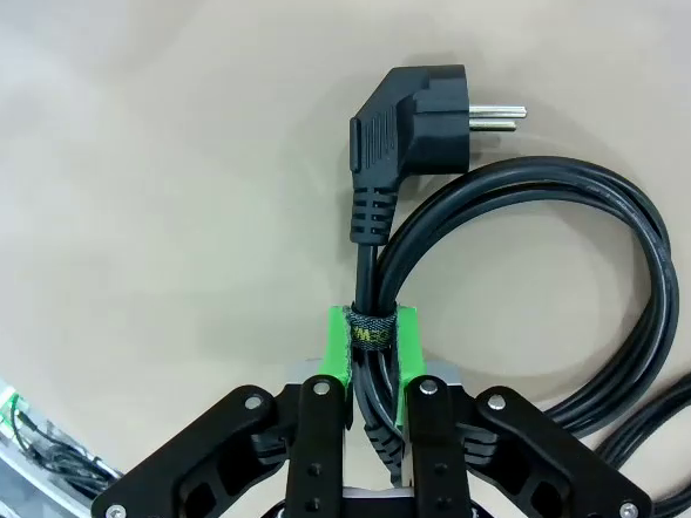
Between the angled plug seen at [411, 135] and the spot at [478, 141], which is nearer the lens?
Closer: the angled plug seen at [411, 135]
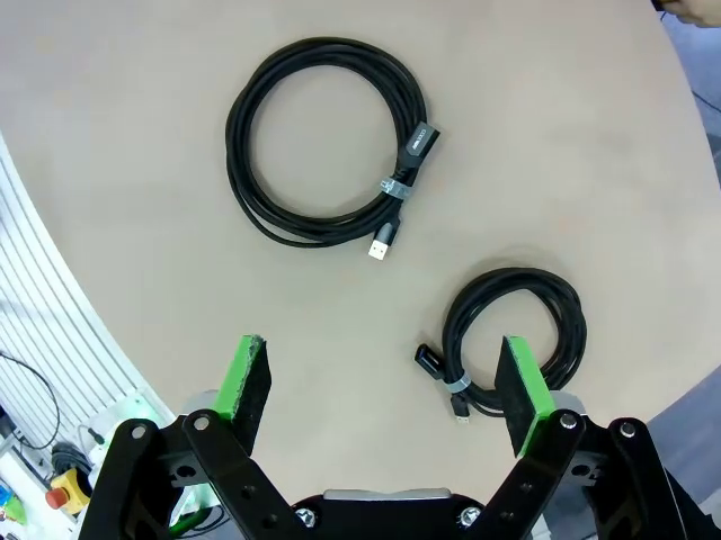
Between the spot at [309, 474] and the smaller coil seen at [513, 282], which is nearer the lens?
Closer: the smaller coil seen at [513, 282]
